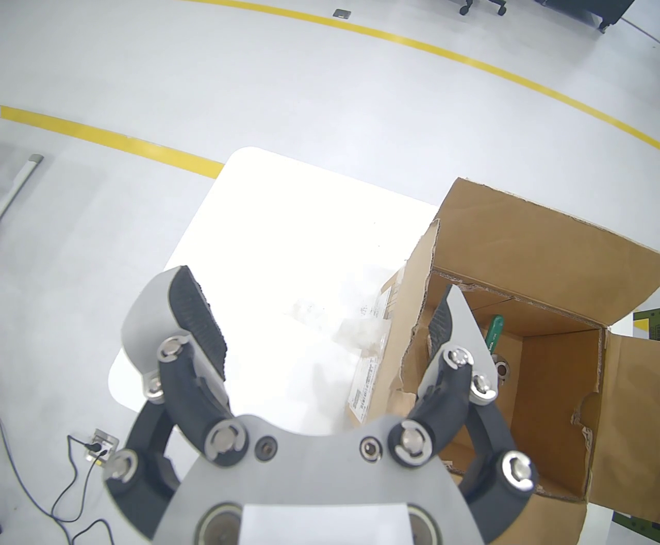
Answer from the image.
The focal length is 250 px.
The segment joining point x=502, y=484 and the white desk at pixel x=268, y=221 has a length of 0.525 meters.
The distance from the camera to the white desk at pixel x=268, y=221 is 0.529 meters.
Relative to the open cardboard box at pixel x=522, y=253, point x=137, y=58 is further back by 1.213 meters.
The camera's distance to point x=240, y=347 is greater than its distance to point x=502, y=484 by 0.392 meters.
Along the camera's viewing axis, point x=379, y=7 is 1.717 meters out.
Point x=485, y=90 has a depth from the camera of 1.510 meters.
